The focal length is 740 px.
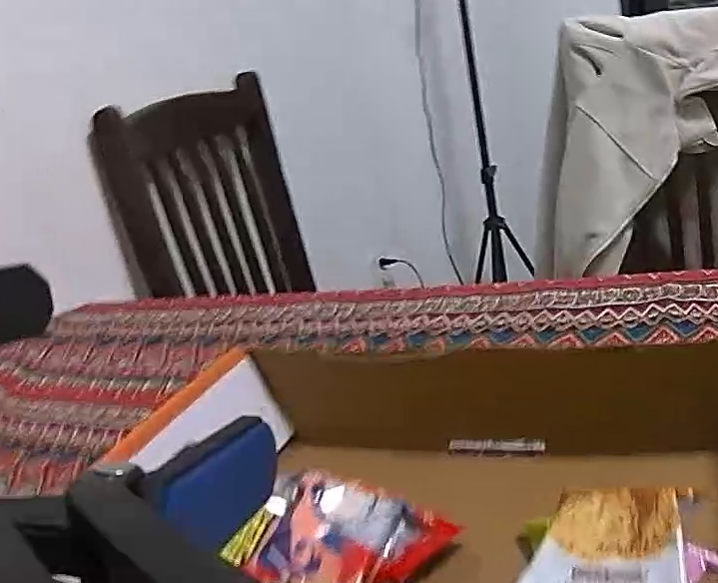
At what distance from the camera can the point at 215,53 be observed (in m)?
1.18

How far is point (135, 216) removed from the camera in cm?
97.4

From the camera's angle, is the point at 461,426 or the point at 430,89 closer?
the point at 461,426

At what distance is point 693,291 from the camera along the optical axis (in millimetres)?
569

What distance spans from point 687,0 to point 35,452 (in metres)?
1.87

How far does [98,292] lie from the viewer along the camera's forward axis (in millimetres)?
960

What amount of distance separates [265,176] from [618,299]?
0.79 metres

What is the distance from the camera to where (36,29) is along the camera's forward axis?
2.798 feet

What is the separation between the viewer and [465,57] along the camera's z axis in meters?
1.77

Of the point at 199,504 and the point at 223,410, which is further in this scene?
the point at 223,410

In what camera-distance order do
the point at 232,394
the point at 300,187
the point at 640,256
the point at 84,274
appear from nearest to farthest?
1. the point at 232,394
2. the point at 84,274
3. the point at 640,256
4. the point at 300,187

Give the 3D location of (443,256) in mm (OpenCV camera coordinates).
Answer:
(221, -92, 1931)

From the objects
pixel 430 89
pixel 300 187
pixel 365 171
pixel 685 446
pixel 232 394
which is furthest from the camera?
pixel 430 89

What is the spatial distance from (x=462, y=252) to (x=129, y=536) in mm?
1896

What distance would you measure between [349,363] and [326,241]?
3.427 feet

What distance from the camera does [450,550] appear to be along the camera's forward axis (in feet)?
1.17

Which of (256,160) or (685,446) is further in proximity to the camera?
(256,160)

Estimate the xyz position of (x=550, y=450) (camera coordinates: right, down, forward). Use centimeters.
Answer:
(10.8, 9.3, 41.1)

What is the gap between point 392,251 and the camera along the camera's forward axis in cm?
172.6

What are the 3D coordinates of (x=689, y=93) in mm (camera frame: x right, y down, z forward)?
(495, -303, 1020)

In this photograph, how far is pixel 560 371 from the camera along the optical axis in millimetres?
389

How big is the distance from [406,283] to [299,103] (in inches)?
21.96

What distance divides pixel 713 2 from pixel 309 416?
1.80 metres
